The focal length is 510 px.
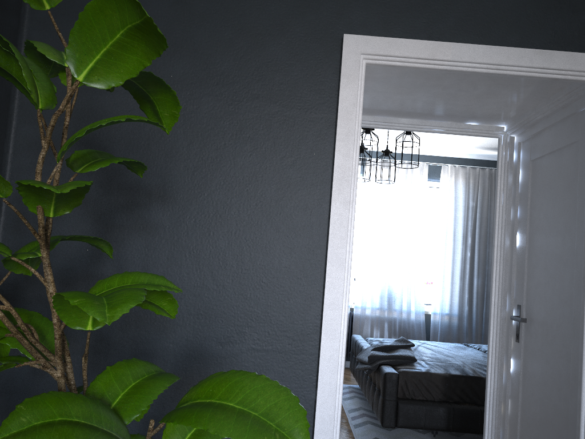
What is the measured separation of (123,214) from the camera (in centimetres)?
210

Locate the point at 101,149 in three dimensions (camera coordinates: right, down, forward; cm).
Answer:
(-80, -33, 212)

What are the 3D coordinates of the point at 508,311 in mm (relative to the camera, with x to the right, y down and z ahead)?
(1257, 486, 2944)

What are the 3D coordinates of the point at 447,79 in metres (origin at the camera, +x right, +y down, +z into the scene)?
(0.74, -0.70, 2.41)

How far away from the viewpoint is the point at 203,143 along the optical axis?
213 centimetres

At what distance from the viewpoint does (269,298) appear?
2.08m

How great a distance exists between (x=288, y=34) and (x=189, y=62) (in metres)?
0.44

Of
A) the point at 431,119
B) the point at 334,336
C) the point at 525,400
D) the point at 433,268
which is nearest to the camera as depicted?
the point at 334,336

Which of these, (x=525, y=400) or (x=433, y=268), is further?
(x=433, y=268)

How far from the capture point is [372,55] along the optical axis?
2.13m

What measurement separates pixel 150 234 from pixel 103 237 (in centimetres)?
19

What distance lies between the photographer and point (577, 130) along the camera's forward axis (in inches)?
94.4

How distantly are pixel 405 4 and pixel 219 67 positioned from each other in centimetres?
84

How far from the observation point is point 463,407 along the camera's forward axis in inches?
148

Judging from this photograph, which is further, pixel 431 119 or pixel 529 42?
pixel 431 119

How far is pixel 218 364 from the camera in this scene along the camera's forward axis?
2059 mm

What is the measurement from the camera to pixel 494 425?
2.94 m

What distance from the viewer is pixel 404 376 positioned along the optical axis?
152 inches

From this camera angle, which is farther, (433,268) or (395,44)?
(433,268)

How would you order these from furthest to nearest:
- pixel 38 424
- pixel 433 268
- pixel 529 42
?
pixel 433 268 > pixel 529 42 > pixel 38 424

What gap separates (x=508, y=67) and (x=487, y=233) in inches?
191

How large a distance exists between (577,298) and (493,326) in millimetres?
767

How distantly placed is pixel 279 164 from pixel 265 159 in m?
0.06
